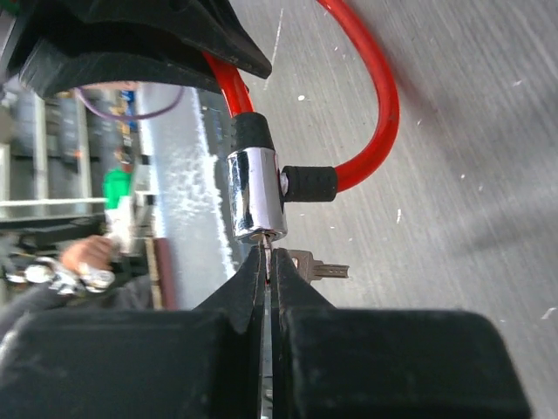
<question>Can you tell how far the spare silver key located at <321, 269> is from the camera in inches?</question>
<answer>6.1</answer>
<question>What distance separates the small silver key located at <265, 245> from the camera in inches?</question>
<answer>5.7</answer>
<question>Does the point at <530, 29> lie beyond 20 in of the camera? Answer yes or no.</question>
<answer>no</answer>
<question>i need the depth for the point at <364, 298>
[inches]</question>
<answer>10.4</answer>
<question>Is the point at <418, 89> in front of the point at <74, 384>, as seen from the camera? Answer yes or no.</question>
<answer>no</answer>
<question>From this vantage point, how far off is the point at <159, 216> in inches?</question>
<answer>32.8</answer>
<question>Estimate the distance from the camera to the point at <68, 164>. [inches]</question>
<answer>131.7</answer>
